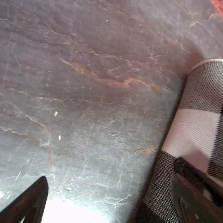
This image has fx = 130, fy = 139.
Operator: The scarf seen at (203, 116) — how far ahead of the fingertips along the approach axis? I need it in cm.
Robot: The scarf seen at (203, 116) is 10.2cm ahead.
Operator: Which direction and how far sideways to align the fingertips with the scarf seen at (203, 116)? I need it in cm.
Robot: Something like 14.0cm to the right.
